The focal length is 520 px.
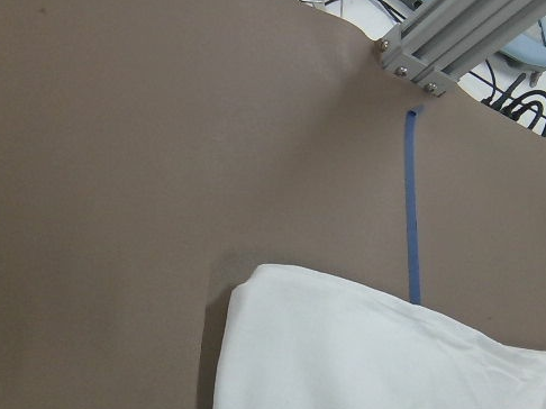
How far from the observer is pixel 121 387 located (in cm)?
23.6

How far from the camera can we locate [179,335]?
0.261m

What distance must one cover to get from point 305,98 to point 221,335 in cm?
18.8

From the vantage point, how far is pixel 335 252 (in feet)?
1.110

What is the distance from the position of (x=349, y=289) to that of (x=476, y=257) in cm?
13.4

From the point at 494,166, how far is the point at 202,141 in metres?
0.284

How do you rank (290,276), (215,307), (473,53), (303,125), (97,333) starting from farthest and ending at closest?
1. (473,53)
2. (303,125)
3. (290,276)
4. (215,307)
5. (97,333)

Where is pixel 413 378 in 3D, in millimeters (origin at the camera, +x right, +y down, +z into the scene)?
(88, 109, 329)

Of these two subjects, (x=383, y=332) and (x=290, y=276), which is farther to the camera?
(x=383, y=332)

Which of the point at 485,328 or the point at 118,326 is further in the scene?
the point at 485,328

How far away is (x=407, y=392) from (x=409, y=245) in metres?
0.103

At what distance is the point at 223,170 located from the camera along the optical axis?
317 mm

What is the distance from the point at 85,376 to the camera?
0.230 metres

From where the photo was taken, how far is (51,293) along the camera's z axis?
0.236 m

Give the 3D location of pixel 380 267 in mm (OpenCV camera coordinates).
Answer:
(71, 43, 353)

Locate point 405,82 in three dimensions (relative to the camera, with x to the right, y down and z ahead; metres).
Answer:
(0.110, -0.101, 0.449)

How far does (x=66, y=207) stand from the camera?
25.7 centimetres

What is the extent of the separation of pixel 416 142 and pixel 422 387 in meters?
0.193

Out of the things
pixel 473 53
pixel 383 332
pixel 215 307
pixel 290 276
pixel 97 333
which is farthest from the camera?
pixel 473 53

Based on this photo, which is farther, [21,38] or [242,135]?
[242,135]

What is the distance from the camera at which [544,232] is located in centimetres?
47.4

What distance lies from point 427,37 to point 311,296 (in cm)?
22.4

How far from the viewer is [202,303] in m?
0.275
